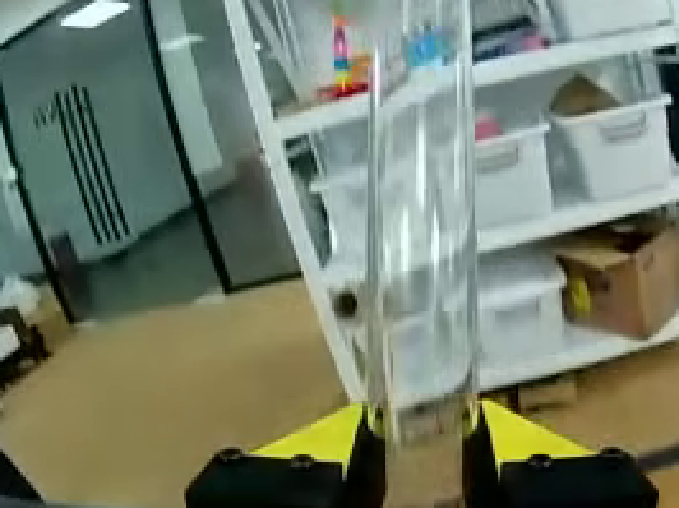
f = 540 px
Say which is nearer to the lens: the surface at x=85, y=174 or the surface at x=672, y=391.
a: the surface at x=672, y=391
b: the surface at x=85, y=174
a: the surface at x=672, y=391
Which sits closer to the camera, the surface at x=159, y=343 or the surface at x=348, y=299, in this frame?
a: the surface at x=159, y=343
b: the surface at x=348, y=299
b: the surface at x=348, y=299
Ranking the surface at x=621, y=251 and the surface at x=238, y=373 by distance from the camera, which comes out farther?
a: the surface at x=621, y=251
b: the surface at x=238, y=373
b: the surface at x=238, y=373
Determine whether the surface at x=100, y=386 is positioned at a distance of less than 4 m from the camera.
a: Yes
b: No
a: Yes
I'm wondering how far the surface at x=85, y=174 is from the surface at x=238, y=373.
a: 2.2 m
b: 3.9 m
a: 2.2 m
